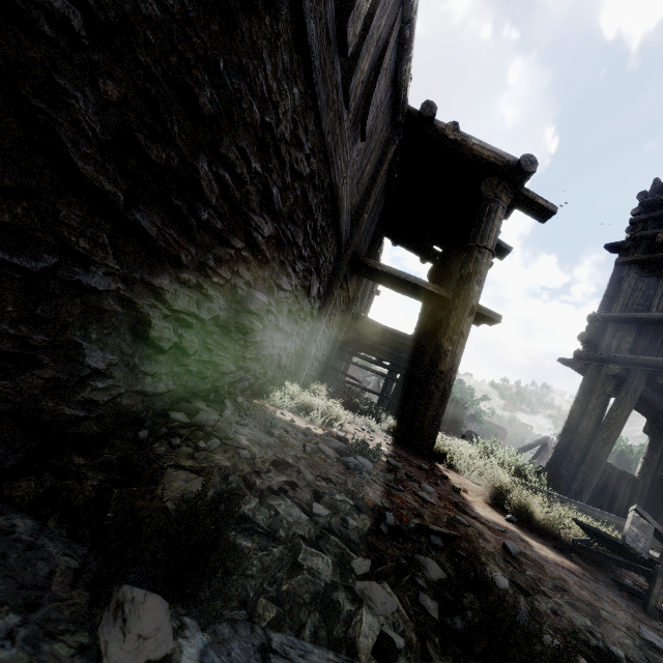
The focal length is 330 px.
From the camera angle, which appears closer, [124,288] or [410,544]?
[124,288]

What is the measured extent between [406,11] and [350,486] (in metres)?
5.09

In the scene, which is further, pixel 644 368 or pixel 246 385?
pixel 644 368

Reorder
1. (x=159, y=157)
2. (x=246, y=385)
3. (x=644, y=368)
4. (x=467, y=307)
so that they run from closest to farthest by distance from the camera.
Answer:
1. (x=159, y=157)
2. (x=246, y=385)
3. (x=467, y=307)
4. (x=644, y=368)

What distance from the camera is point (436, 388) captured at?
4926 mm

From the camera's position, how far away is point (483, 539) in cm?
204

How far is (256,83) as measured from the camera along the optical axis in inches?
65.7

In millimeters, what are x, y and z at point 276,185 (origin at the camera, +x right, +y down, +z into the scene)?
(-372, -976, 2223)

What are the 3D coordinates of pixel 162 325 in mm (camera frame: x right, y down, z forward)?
(-842, -28, 1647)

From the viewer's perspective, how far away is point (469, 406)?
127ft

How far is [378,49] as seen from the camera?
11.4 feet

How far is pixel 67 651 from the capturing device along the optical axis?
0.73 metres

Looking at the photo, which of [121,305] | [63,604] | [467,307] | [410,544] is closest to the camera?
[63,604]

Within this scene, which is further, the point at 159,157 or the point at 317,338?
the point at 317,338

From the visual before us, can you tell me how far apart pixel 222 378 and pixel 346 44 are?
2.59 m

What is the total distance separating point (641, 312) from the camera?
6395mm

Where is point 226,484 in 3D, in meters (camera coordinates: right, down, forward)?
(-0.49, 0.71, 1.54)

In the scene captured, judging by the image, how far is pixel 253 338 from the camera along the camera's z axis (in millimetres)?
2883

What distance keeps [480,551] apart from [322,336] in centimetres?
446

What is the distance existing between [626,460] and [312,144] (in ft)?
130

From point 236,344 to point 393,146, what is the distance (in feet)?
15.9

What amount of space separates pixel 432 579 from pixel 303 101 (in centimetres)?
279

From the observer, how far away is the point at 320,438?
112 inches
